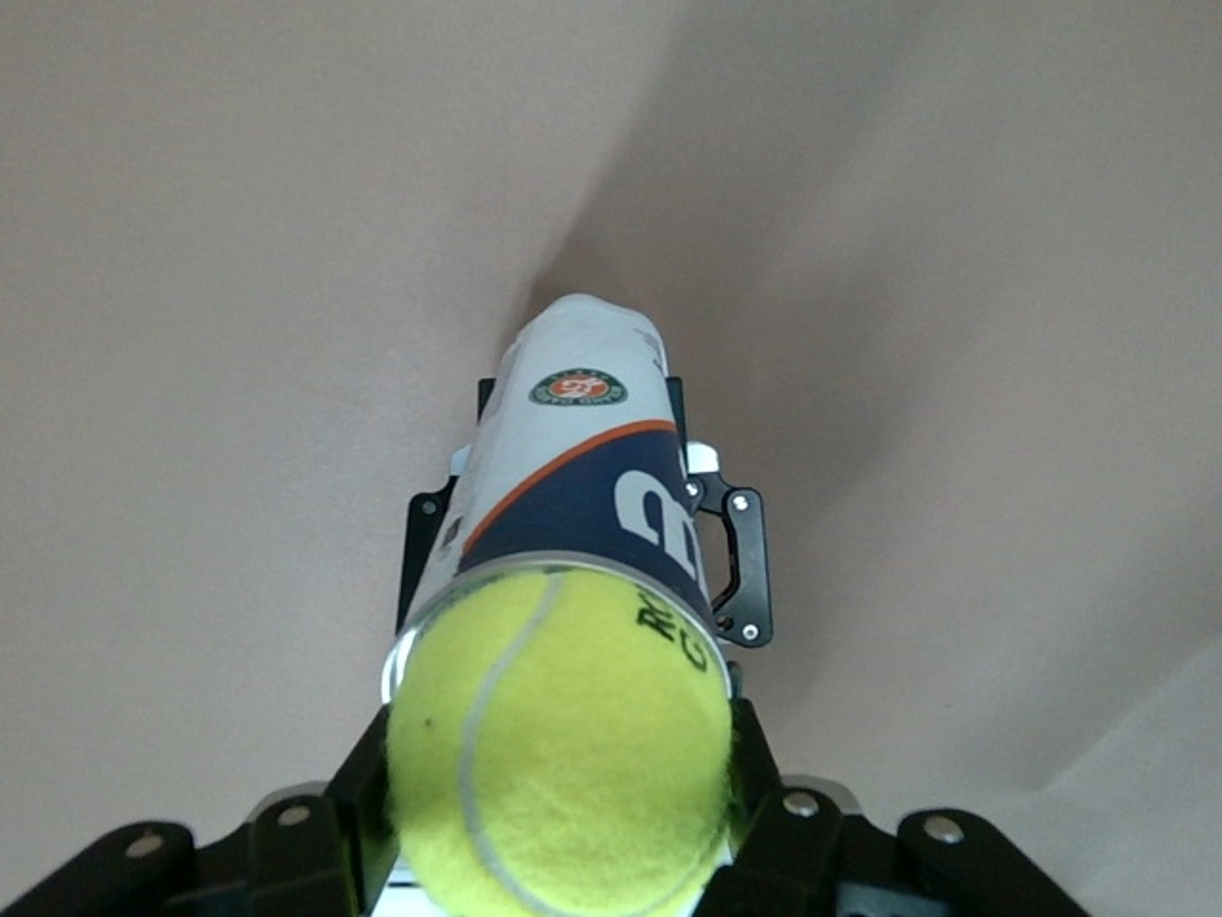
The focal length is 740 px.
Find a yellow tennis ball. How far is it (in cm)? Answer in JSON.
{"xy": [558, 734], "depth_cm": 12.1}
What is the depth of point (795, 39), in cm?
27.9
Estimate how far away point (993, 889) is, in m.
0.092
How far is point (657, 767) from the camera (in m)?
0.122
